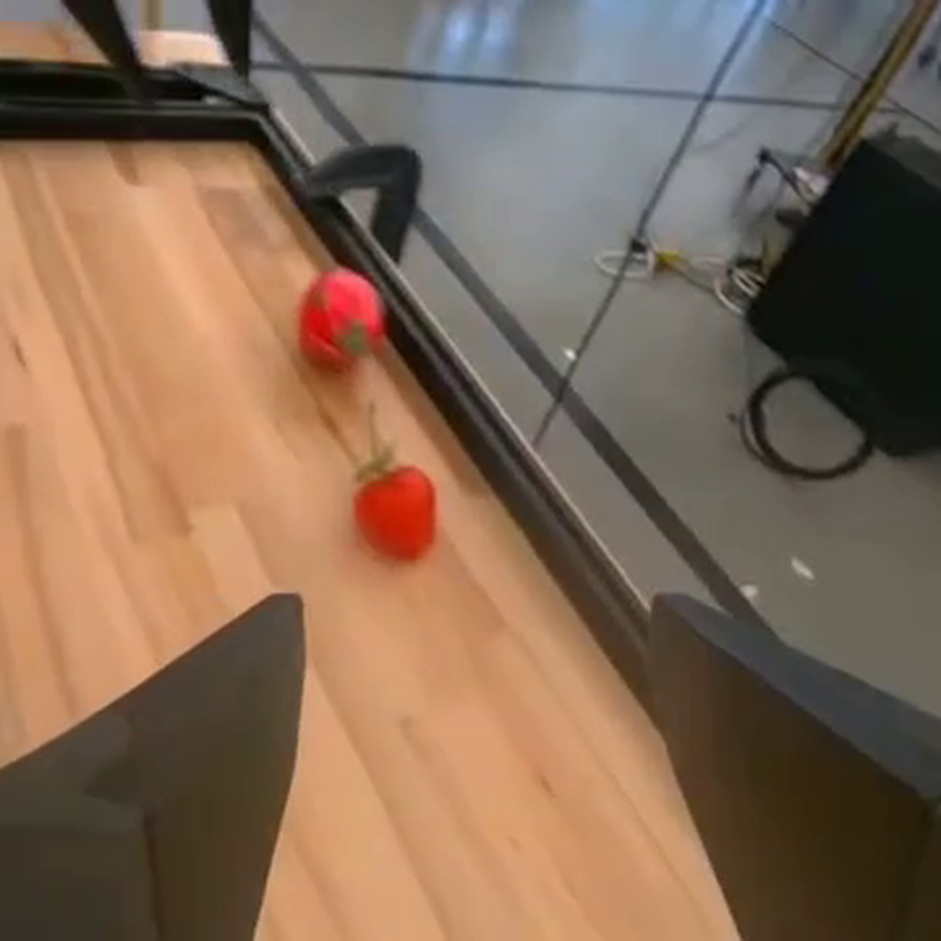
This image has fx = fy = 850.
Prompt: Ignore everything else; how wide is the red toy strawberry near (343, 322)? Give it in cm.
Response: 4.3 cm.

